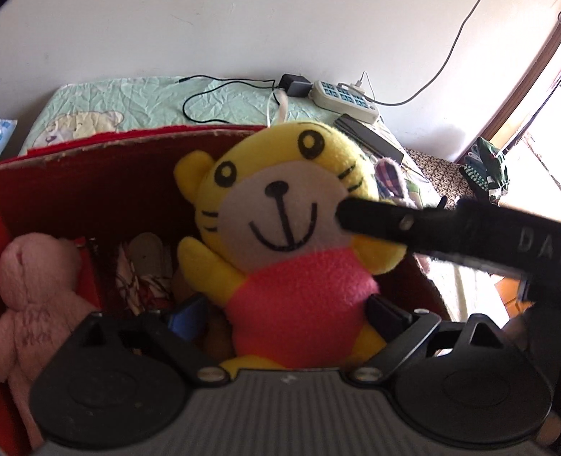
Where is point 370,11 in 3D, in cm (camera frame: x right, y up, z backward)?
(20.1, 50.6, -44.1)

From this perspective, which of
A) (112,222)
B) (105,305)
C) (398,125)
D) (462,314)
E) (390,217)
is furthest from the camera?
(398,125)

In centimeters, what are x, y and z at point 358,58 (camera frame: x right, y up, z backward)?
(19.3, 43.2, -55.9)

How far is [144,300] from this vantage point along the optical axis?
0.561 ft

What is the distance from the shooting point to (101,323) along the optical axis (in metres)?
0.078

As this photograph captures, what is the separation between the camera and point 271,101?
0.489 meters

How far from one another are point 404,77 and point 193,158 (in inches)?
30.21

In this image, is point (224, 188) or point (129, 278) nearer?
point (224, 188)

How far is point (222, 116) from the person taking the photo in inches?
16.07

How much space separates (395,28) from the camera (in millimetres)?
493

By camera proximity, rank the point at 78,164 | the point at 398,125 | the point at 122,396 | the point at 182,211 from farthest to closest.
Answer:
1. the point at 398,125
2. the point at 182,211
3. the point at 78,164
4. the point at 122,396

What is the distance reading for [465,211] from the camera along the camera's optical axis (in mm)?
65

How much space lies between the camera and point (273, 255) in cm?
13.3

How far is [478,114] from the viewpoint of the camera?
895mm

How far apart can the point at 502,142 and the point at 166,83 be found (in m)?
1.648

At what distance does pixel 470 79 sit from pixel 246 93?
34.48 inches

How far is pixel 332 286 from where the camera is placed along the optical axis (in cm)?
12.6

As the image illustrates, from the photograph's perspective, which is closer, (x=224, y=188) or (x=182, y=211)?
(x=224, y=188)

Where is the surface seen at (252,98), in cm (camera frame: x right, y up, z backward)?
(-5.5, 24.9, -47.3)

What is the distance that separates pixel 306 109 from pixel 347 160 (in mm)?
430

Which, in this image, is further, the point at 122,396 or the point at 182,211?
the point at 182,211

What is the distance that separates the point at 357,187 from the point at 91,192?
176 mm
